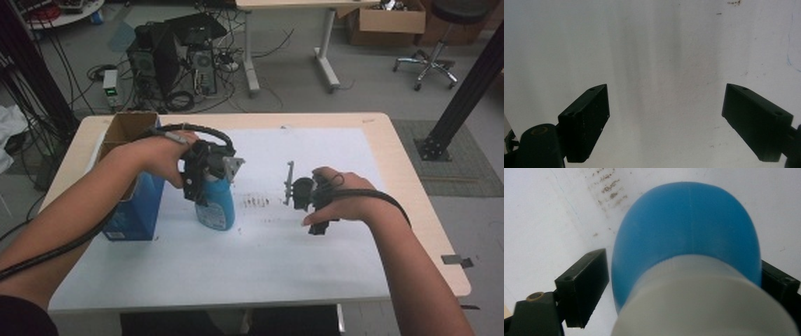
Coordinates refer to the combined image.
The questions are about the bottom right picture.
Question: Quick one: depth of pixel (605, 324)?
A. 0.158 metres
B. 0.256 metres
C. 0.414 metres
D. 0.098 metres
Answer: B

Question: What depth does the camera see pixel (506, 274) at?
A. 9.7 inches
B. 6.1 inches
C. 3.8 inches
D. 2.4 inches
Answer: A

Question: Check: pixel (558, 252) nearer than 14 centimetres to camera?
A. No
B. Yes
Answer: A

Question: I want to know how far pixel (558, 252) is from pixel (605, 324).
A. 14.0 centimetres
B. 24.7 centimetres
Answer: A

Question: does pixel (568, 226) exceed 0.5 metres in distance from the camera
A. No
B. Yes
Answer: A

